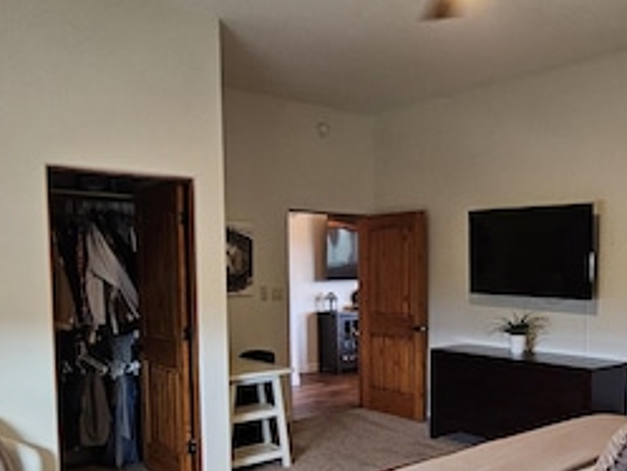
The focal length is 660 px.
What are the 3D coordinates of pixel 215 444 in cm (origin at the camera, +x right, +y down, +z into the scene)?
(-60, 133, 419)

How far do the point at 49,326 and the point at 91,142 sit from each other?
1.02 meters

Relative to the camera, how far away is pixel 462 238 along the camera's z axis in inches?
231

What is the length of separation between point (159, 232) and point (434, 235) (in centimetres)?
265

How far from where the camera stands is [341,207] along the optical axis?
21.7ft

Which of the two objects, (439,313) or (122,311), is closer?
(122,311)

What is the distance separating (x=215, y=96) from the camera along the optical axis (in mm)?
4342

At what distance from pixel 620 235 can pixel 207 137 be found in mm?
2949

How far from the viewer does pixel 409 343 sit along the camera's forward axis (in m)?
6.22

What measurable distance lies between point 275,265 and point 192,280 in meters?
2.02

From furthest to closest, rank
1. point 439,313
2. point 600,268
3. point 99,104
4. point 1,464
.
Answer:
1. point 439,313
2. point 600,268
3. point 99,104
4. point 1,464

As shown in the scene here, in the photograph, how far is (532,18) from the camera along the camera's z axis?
4.13m

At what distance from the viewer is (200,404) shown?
13.7 feet

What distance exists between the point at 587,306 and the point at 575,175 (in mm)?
1014

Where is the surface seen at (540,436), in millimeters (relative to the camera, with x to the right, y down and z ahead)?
(1080, 954, 2933)

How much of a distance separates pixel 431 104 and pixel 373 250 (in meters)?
1.50

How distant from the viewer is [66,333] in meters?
4.88

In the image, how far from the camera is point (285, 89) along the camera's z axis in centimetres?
597

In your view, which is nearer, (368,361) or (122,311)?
(122,311)

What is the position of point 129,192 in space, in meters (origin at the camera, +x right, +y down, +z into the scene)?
(-1.27, -0.27, 5.12)

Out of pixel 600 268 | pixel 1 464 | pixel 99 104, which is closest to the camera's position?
pixel 1 464

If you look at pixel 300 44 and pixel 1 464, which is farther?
pixel 300 44

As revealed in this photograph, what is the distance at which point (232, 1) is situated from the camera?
4112 millimetres
